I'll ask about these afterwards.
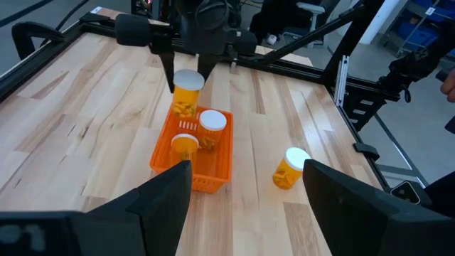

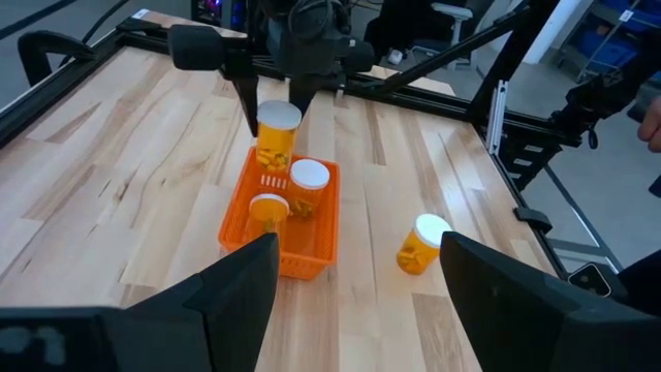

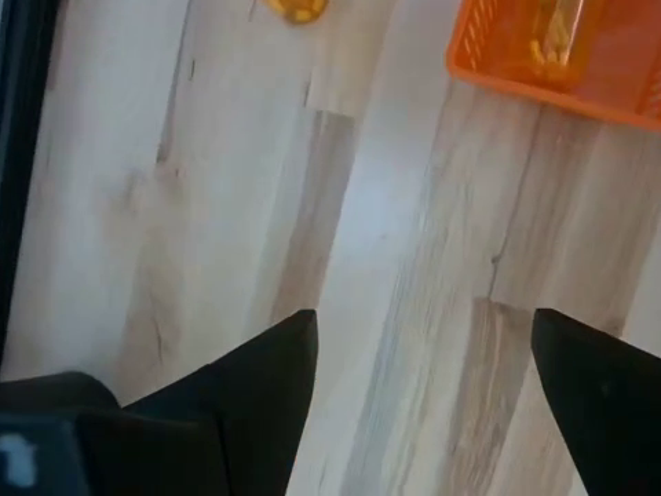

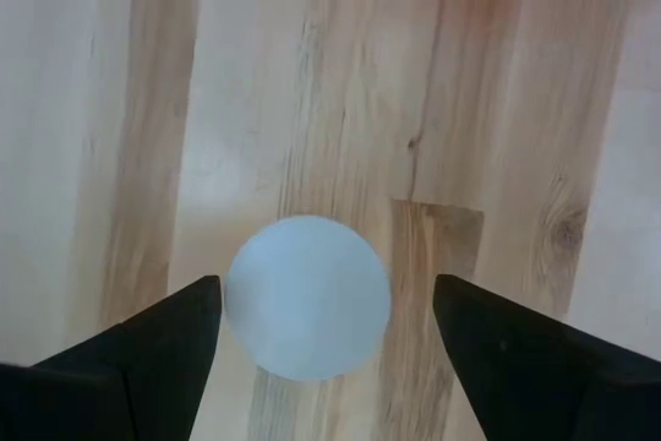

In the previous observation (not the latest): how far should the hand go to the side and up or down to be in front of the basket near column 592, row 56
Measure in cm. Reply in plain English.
It needs 10.0cm right and 7.3cm up.
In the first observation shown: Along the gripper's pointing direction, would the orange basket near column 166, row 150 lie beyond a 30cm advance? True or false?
false
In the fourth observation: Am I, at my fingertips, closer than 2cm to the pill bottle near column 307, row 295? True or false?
true
